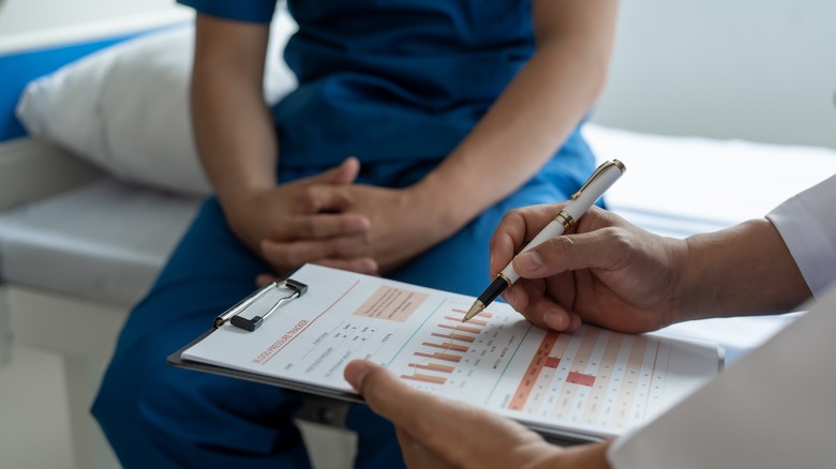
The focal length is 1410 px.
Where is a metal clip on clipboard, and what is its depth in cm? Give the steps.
Position in the image: (256, 297)
Edge pixels: (214, 328), (302, 283)
Size in the image = √((302 - 214)² + (328 - 283)²) = 99 px
Actual size ≈ 6.0 cm
Depth = focal length · actual size / size in the image = 1410 · 6.0 / 99 = 85.5 cm
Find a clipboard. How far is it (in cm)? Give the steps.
Position in the image: (437, 350)
Edge pixels: (172, 354), (712, 376)
Size in the image = √((712 - 172)² + (376 - 354)²) = 540 px
Actual size ≈ 32.2 cm
Depth = focal length · actual size / size in the image = 1410 · 32.2 / 540 = 84.1 cm
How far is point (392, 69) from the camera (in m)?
1.203
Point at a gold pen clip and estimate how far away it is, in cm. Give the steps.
Position in the image: (598, 174)
Edge pixels: (571, 196), (618, 161)
Size in the image = √((618 - 571)² + (196 - 161)²) = 59 px
Actual size ≈ 3.8 cm
Depth = focal length · actual size / size in the image = 1410 · 3.8 / 59 = 90.8 cm
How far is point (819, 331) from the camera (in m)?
0.723
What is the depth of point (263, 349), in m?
0.819
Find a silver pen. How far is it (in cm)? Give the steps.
Position in the image: (554, 228)
Edge pixels: (462, 320), (621, 162)
Size in the image = √((621 - 462)² + (320 - 162)²) = 224 px
Actual size ≈ 14.4 cm
Depth = focal length · actual size / size in the image = 1410 · 14.4 / 224 = 90.6 cm
